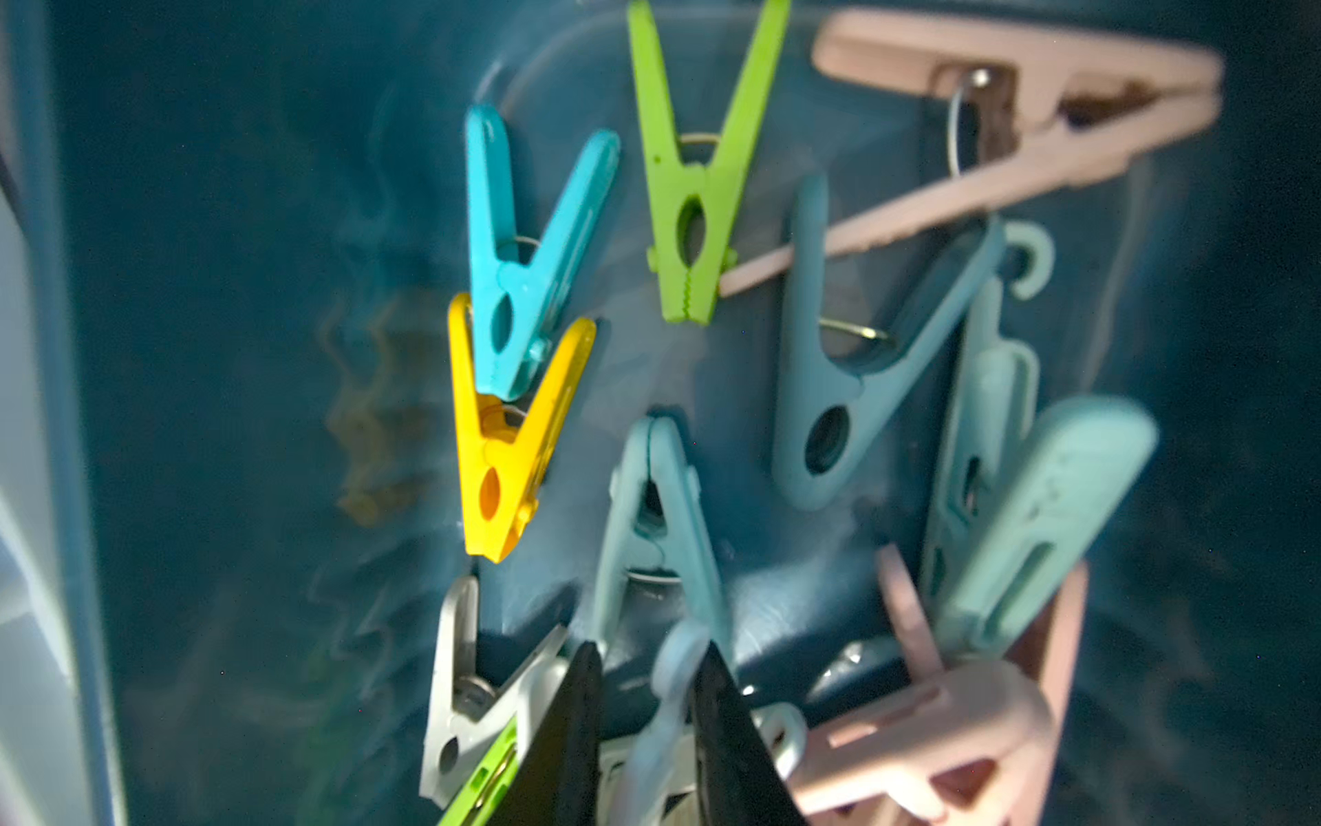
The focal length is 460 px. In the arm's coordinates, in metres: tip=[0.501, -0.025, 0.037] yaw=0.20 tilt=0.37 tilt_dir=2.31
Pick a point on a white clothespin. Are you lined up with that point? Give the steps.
White clothespin: pixel (1084, 98)
Going straight down, the gripper lands at: (661, 625)
Error right in the image ≈ 0.068 m
Error up in the image ≈ 0.099 m
Image right, in the arm's axes = (cos(yaw), sin(yaw)) = (cos(0.20), sin(0.20)) = (0.980, 0.199)
Image up, in the arm's axes = (-sin(yaw), cos(yaw)) = (-0.199, 0.980)
Move = error right · image right + error up · image up = 0.068 · (0.980, 0.199) + 0.099 · (-0.199, 0.980) = (0.047, 0.111) m
Goal = tip + move = (0.501, -0.025) + (0.047, 0.111) = (0.548, 0.086) m
Distance to move = √(0.047² + 0.111²) = 0.121 m
Lined up (within 0.02 m)? 0.121 ≥ 0.02, so no
